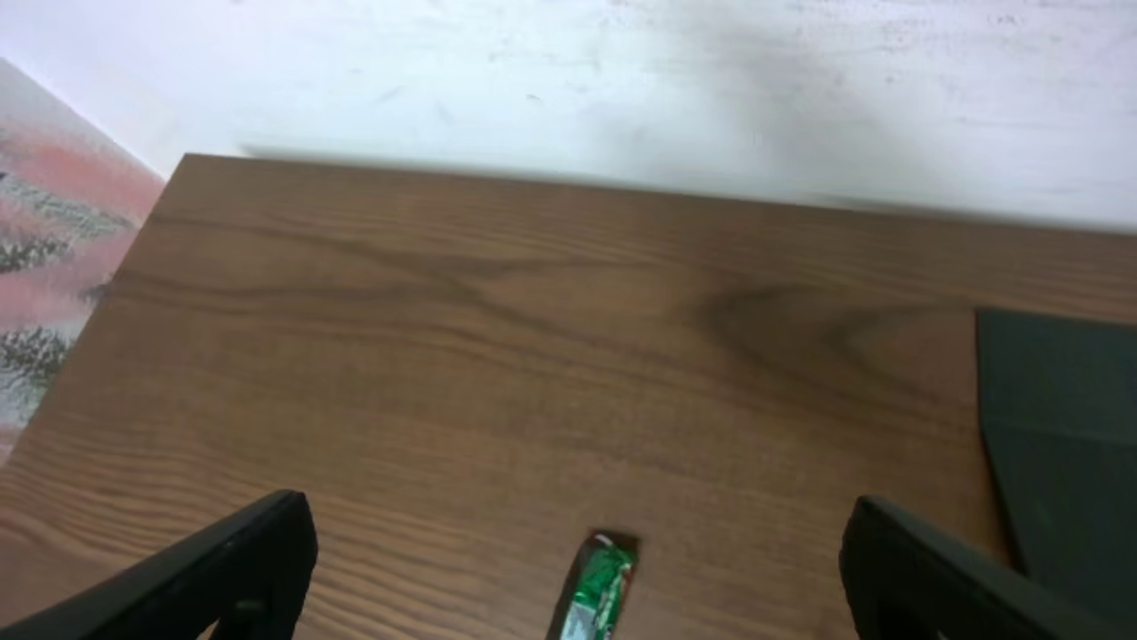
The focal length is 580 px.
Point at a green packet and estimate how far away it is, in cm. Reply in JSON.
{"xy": [594, 594], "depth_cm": 32.2}
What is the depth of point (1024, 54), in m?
0.319
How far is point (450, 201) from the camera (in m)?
0.486
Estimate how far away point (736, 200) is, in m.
0.442
